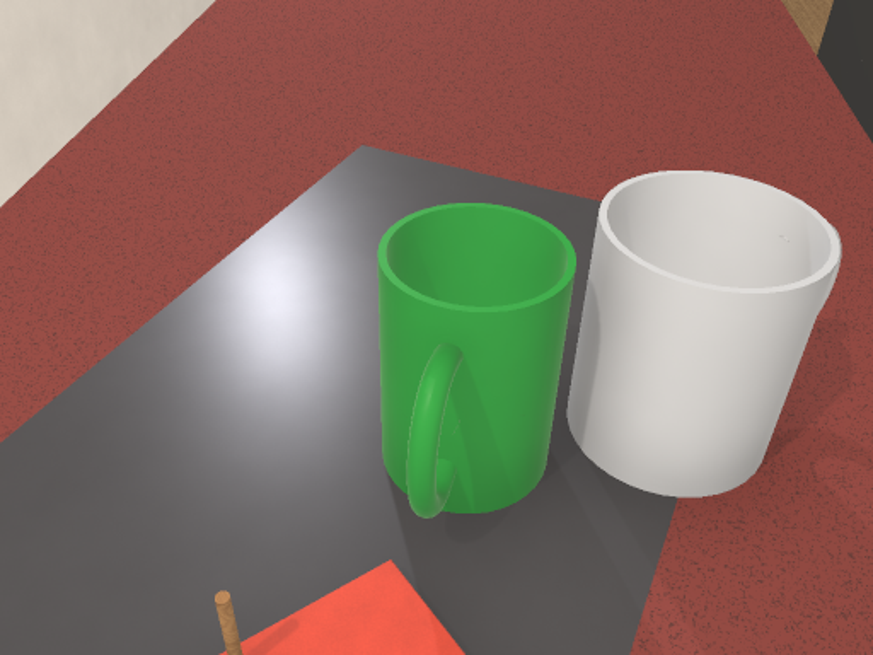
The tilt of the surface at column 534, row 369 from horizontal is 90°.
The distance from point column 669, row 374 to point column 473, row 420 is 7.5 cm.
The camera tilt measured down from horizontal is 38°.
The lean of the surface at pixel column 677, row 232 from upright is 0°.
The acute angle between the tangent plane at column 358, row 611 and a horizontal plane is 0°.
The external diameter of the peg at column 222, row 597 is 0.5 cm.
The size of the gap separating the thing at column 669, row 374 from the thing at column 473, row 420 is 1.3 cm.
